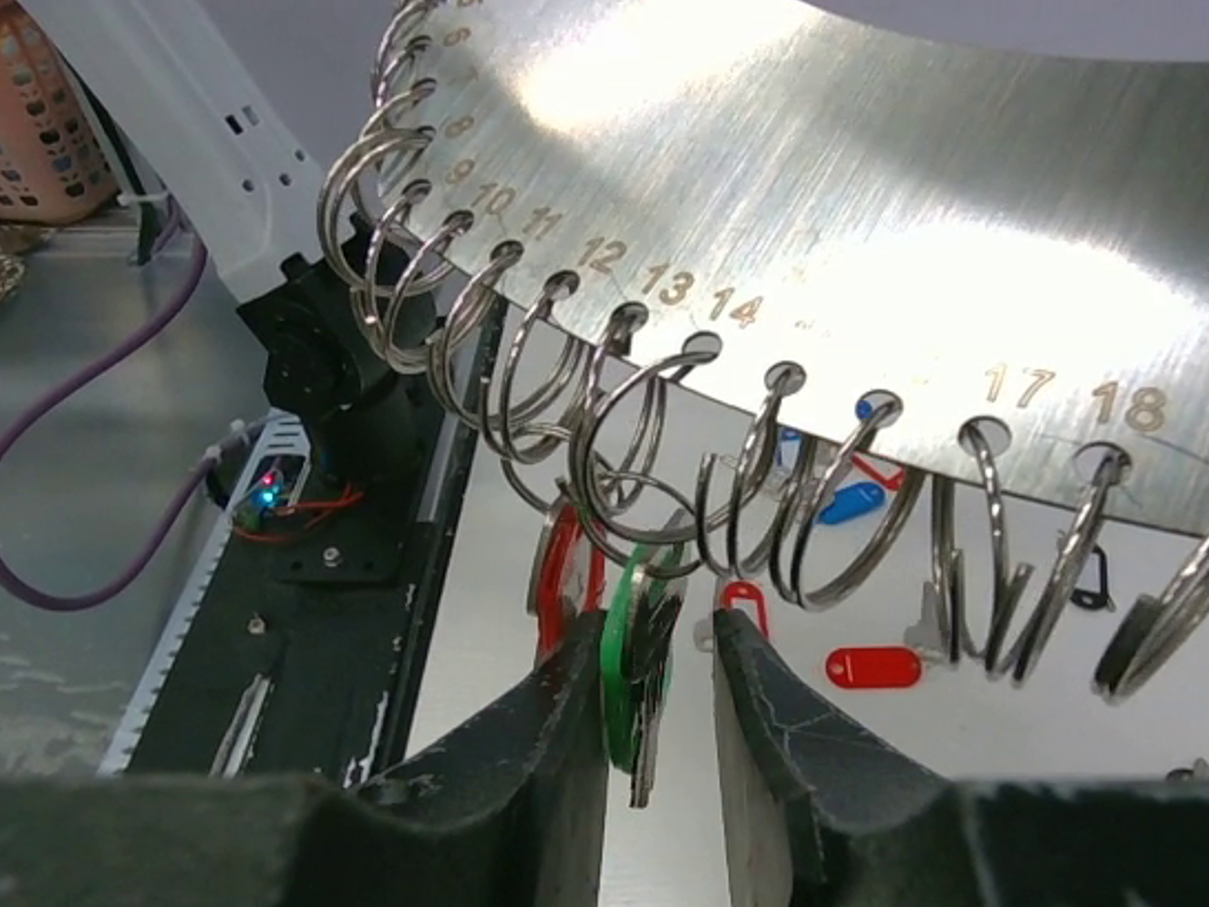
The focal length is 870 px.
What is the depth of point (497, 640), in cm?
45.5
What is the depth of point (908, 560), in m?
0.49
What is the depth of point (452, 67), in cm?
12.1
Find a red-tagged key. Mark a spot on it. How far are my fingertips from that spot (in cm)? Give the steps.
Where the fingertips would meet: pixel (664, 625), depth ~ 14.9 cm
Red-tagged key: pixel (855, 666), depth ~ 43.8 cm
Ahead = object depth - fingertip depth = 43.8 - 14.9 = 28.9 cm
Right of the fingertips ~ 9.4 cm
Down from the fingertips ~ 5.4 cm
Straight-line distance = sqrt(ahead**2 + right**2 + down**2) = sqrt(28.9**2 + 9.4**2 + 5.4**2) = 30.9 cm
